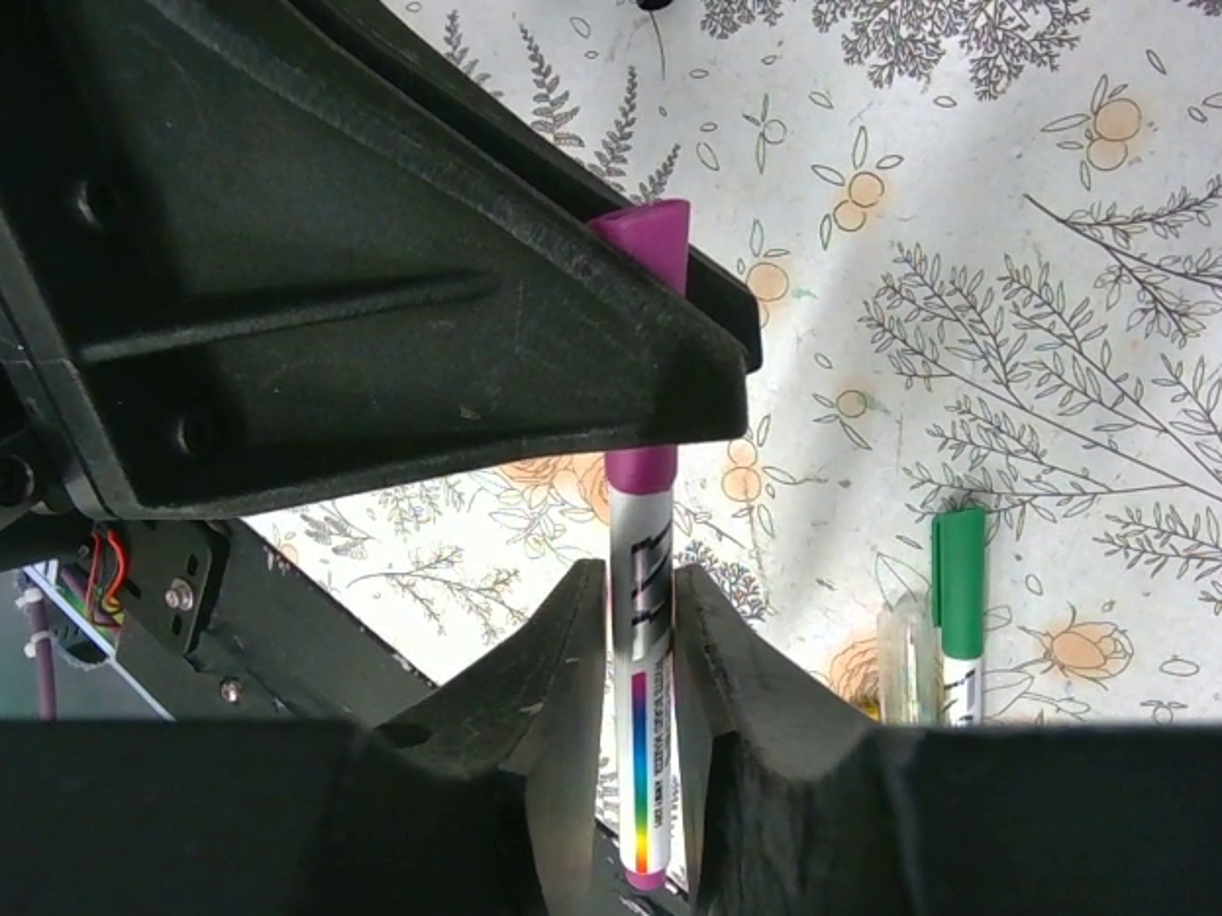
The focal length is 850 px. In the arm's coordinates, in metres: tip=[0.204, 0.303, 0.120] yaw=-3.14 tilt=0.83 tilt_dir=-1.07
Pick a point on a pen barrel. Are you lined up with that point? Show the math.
Pen barrel: pixel (638, 569)
Where the gripper would land if it went straight down: (824, 480)
Gap right in the image ≈ 0.007 m (as if seen from straight overhead; perspective puts the point's pixel left of the landing spot)
Gap up in the image ≈ 0.006 m (as if seen from straight overhead; perspective puts the point's pixel below the landing spot)
Image right, in the arm's axes = (cos(yaw), sin(yaw)) = (cos(-3.14), sin(-3.14)) = (-1.000, -0.002)
Image up, in the arm's axes = (-sin(yaw), cos(yaw)) = (0.002, -1.000)
Move = gap right × image right + gap up × image up = 0.007 × (-1.000, -0.002) + 0.006 × (0.002, -1.000) = (-0.007, -0.006) m
Goal = tip + move = (0.204, 0.303) + (-0.007, -0.006) = (0.197, 0.297) m
Length of the move = √((-0.007)² + (-0.006)²) = 0.009 m
Lined up (within 0.02 m)? 0.009 < 0.02, so yes
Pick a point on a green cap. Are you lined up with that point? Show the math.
Green cap: pixel (962, 526)
Where the gripper would land if it went straight down: (824, 480)
Gap right in the image ≈ 0.040 m
Gap up in the image ≈ -0.008 m
Image right, in the arm's axes = (cos(yaw), sin(yaw)) = (cos(-3.14), sin(-3.14)) = (-1.000, -0.002)
Image up, in the arm's axes = (-sin(yaw), cos(yaw)) = (0.002, -1.000)
Move = gap right × image right + gap up × image up = 0.040 × (-1.000, -0.002) + (-0.008) × (0.002, -1.000) = (-0.040, 0.008) m
Goal = tip + move = (0.204, 0.303) + (-0.040, 0.008) = (0.164, 0.311) m
Length of the move = √((-0.040)² + 0.008²) = 0.041 m
Lined up (within 0.02 m)? 0.041 ≥ 0.02, so no
